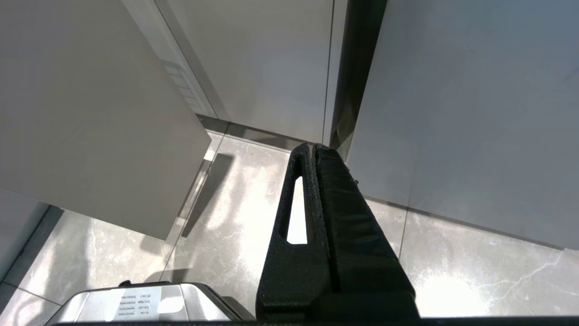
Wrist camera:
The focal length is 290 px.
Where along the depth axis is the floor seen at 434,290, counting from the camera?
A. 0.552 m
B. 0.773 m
B

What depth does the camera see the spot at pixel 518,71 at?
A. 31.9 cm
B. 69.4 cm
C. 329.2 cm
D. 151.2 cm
A

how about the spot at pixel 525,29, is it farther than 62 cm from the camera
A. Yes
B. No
B

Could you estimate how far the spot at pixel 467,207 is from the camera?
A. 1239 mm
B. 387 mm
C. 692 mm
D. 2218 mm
C

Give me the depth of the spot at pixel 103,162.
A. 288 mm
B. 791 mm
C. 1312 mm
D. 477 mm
D

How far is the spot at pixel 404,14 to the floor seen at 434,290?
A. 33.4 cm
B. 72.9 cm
B

